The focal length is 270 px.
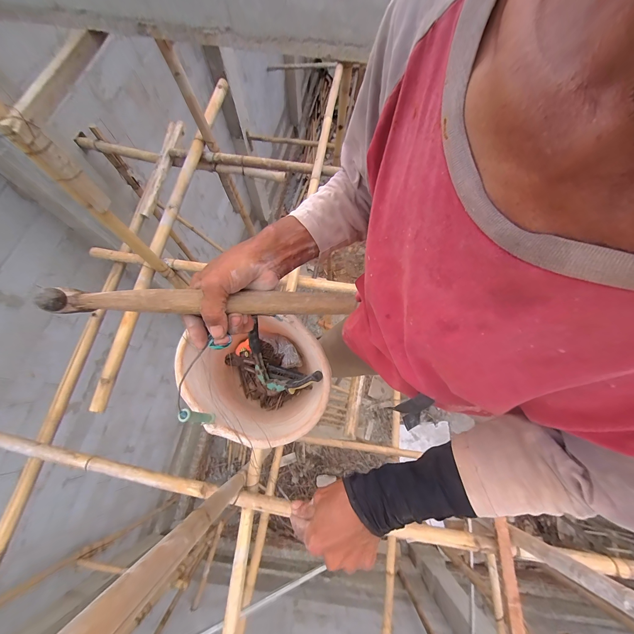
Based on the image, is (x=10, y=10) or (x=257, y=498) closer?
(x=10, y=10)

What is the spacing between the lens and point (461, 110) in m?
0.159

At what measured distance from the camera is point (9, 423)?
1416 mm

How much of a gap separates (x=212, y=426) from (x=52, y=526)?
7.528 ft

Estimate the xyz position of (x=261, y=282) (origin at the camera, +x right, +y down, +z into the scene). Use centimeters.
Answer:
(-6.6, -4.1, 31.8)

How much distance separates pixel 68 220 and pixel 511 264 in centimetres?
197.0

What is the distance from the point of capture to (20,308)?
53.17 inches

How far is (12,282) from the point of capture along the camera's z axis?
1274 mm

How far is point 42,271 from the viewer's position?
1.408 metres

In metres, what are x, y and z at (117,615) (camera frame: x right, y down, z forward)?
(-0.227, 0.340, 0.304)

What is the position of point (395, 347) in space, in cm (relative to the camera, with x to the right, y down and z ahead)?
(10.6, 4.2, 36.0)

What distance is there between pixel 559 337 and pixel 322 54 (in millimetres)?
1004

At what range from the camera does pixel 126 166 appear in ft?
5.492

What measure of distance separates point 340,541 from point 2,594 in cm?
237.0

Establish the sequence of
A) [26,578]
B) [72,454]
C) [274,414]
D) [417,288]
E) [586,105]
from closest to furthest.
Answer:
[586,105] → [417,288] → [274,414] → [72,454] → [26,578]

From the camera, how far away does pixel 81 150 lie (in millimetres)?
1360

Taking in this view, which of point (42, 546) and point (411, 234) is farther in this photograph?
point (42, 546)

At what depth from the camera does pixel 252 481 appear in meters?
1.091

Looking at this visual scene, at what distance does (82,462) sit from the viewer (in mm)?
968

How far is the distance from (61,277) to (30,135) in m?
1.145

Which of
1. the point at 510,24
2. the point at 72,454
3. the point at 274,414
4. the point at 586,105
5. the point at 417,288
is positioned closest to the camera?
the point at 586,105

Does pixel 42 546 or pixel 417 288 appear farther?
pixel 42 546

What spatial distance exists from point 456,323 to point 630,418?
0.360ft
